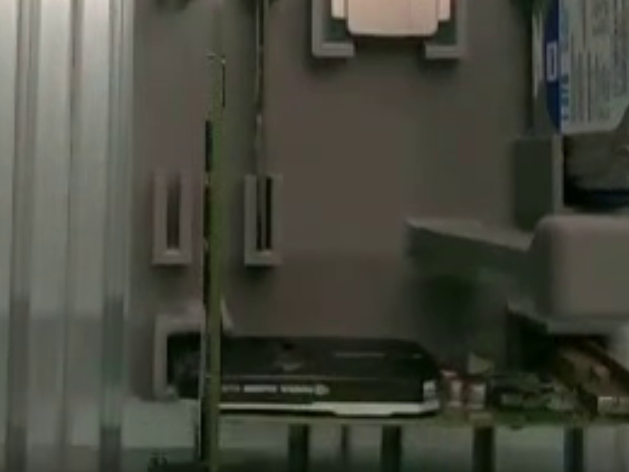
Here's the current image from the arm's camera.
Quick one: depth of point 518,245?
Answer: The camera is 309 mm from point 518,245.
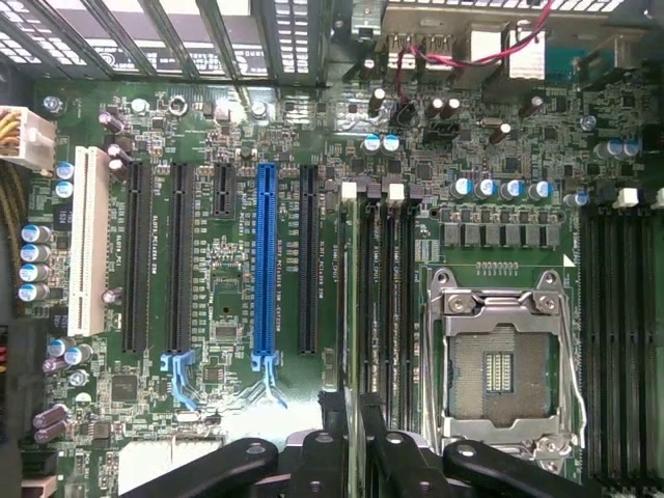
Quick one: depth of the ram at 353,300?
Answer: The camera is 199 mm from the ram at 353,300.
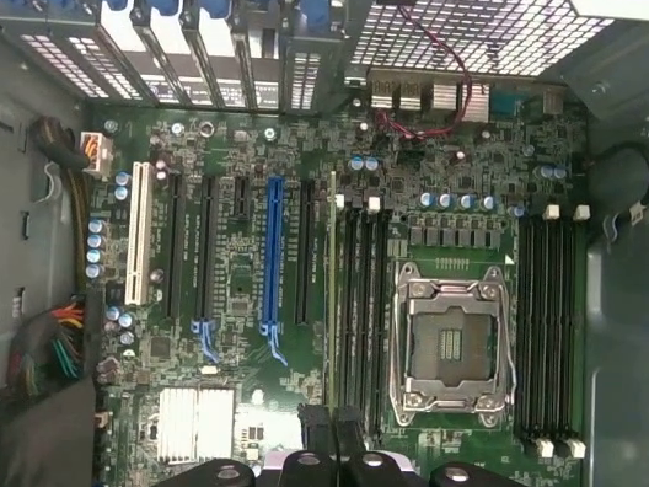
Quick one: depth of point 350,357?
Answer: The camera is 305 mm from point 350,357.
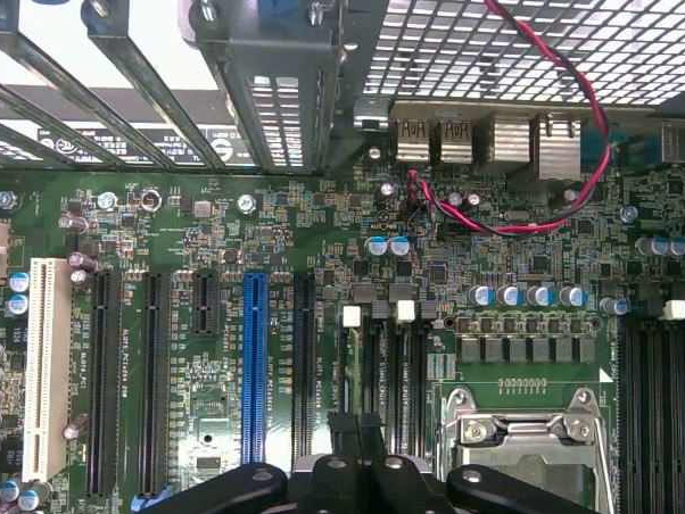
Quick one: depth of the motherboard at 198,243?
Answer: The camera is 191 mm from the motherboard at 198,243.
